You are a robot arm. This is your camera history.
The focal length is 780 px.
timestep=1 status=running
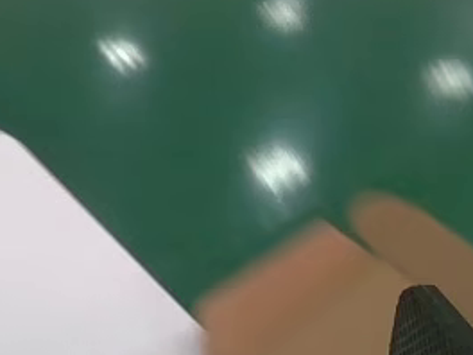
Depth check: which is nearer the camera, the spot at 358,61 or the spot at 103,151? The spot at 103,151.
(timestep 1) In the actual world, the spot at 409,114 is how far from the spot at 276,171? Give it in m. 0.50 m.
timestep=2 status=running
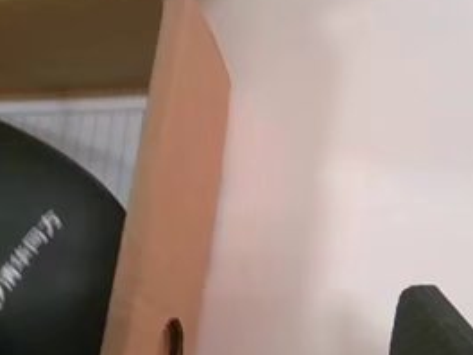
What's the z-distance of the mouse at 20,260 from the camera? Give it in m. 0.18 m.
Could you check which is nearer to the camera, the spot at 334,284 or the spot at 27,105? The spot at 334,284.
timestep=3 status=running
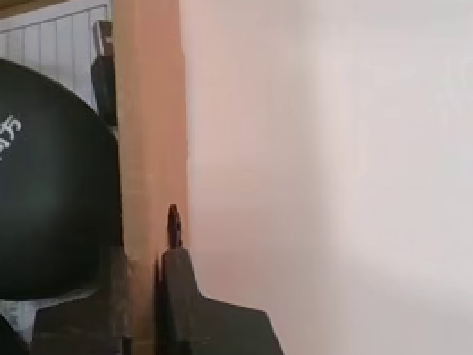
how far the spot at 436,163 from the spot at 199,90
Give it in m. 0.06 m.
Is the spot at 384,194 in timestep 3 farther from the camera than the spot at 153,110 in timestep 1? No.
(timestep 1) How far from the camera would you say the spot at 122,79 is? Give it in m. 2.60 m.
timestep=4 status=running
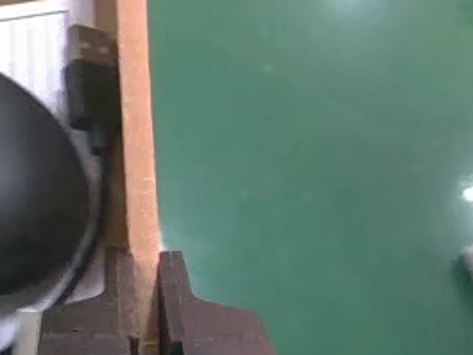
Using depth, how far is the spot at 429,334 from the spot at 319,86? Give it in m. 0.37 m.
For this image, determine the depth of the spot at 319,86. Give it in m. 1.13 m.
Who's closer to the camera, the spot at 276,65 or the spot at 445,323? The spot at 445,323.
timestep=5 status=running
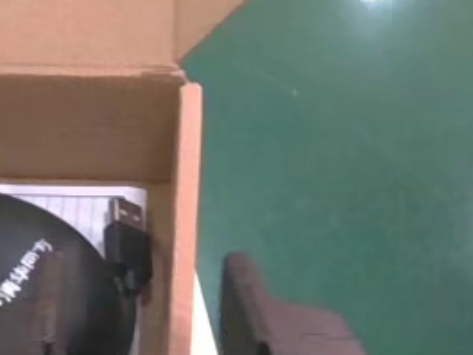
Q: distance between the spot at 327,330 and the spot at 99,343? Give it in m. 0.12 m.
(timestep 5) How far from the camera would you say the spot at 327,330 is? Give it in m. 0.13 m.
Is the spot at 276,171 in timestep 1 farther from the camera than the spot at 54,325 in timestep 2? Yes.
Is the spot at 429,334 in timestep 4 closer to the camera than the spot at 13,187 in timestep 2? No.
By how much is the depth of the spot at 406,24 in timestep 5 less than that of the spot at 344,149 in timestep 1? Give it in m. 1.12 m.
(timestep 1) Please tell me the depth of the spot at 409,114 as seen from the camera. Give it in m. 2.51 m.
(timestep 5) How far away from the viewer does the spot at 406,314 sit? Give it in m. 0.96 m.
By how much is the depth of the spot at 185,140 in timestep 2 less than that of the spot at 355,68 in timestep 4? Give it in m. 0.96 m.
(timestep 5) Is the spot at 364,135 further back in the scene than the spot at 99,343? Yes.
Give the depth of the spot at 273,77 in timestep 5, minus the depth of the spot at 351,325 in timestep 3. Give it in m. 0.97 m.
